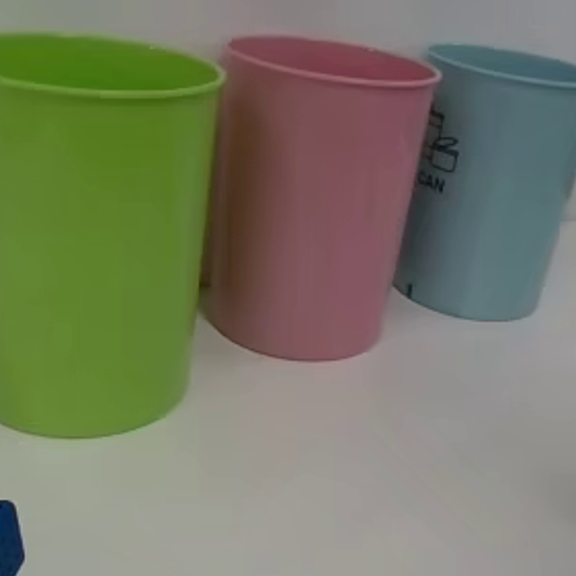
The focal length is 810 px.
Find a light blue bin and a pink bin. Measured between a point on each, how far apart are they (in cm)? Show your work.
Light blue bin: pixel (499, 160), depth ≈ 64.1 cm
Pink bin: pixel (314, 175), depth ≈ 53.8 cm
Difference across the image ≈ 14.7 cm
Depth difference = 64.1 - 53.8 = 10.3 cm
Straight-line distance = √(difference across the image² + depth difference²) = √(14.7² + 10.3²) = 17.9 cm
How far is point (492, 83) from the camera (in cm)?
62.2
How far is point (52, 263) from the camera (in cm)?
44.0
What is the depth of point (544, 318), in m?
0.73
